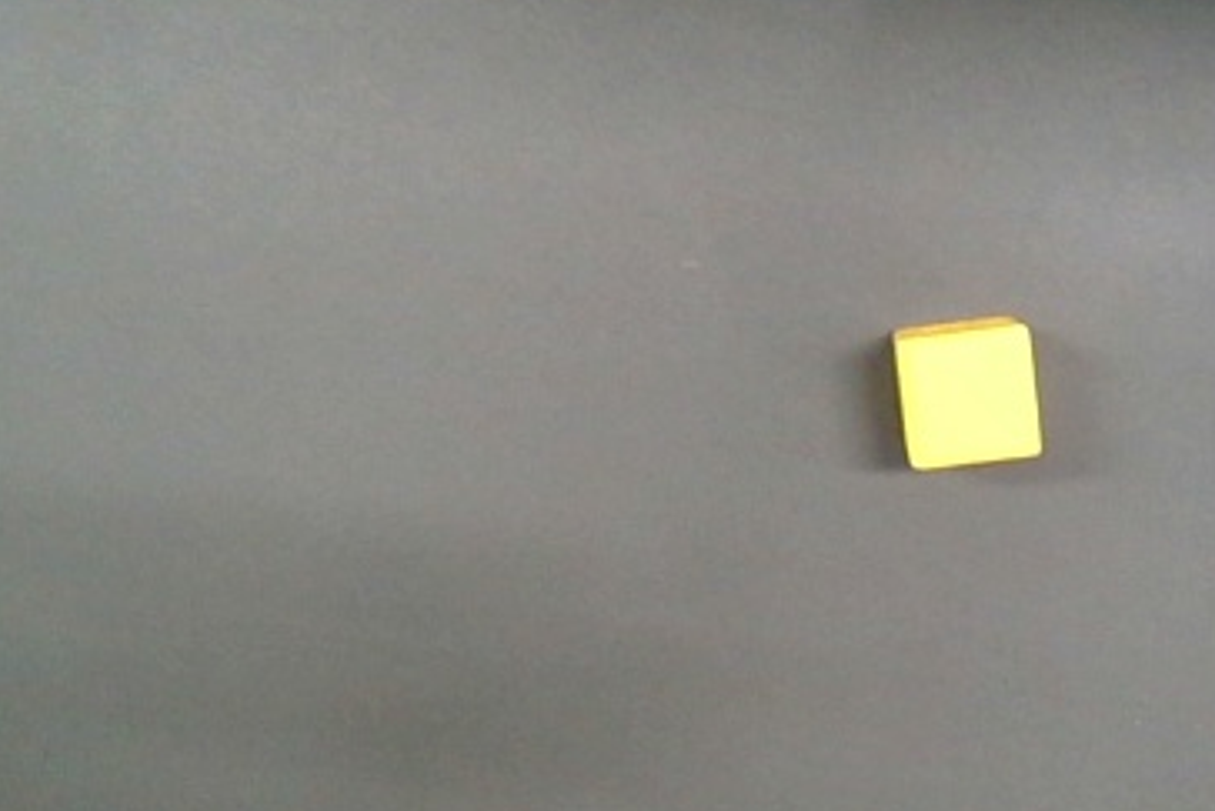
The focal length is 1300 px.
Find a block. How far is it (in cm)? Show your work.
Pixel: (962, 398)
Edge pixels: (959, 323), (974, 465)
Span in the image = sqrt((974 - 959)**2 + (465 - 323)**2) = 143 px
Physical span ~ 5.5 cm
Distance from the camera = focal length * physical span / span in the image = 1300 * 5.5 / 143 = 50.0 cm
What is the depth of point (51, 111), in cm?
54.9
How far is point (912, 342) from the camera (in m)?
0.491
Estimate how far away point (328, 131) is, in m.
0.543
